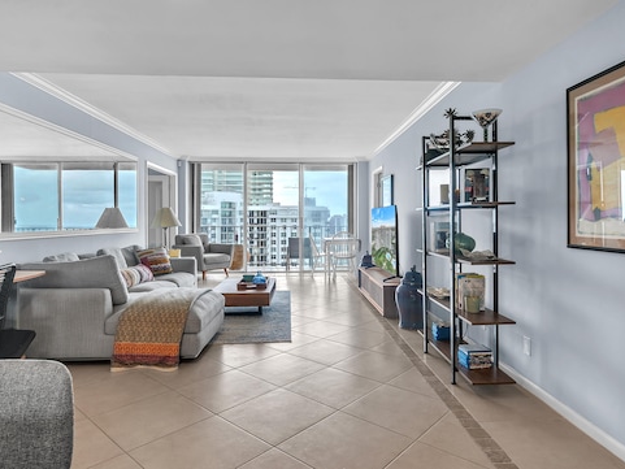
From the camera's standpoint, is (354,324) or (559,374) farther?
(354,324)

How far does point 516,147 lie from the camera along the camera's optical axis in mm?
2842

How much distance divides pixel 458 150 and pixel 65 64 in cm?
287

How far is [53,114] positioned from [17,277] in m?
2.10

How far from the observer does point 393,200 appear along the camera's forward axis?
20.7 feet

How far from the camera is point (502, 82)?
120 inches

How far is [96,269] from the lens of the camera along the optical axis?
11.3 feet

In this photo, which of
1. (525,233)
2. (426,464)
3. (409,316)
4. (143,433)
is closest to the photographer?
(426,464)

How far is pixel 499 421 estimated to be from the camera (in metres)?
2.30

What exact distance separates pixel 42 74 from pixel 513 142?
4259 mm

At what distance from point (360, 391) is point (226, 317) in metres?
2.56

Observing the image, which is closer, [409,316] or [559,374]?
[559,374]

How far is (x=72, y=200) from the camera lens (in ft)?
15.5

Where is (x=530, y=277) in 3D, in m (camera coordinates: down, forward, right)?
(0.30, 2.69, 1.52)

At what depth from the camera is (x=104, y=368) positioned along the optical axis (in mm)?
3307

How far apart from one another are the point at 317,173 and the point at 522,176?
6420 mm

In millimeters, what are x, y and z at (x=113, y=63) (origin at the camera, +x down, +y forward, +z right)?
(-1202, 2834, -1387)

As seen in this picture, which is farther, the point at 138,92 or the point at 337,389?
the point at 138,92

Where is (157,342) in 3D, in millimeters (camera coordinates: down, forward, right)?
(875, 3266, -1248)

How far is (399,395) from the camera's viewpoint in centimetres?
268

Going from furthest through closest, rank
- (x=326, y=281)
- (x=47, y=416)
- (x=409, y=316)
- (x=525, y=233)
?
(x=326, y=281), (x=409, y=316), (x=525, y=233), (x=47, y=416)

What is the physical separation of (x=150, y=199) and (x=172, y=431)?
7.53m

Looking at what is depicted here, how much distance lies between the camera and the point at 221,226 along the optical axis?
8.95 meters
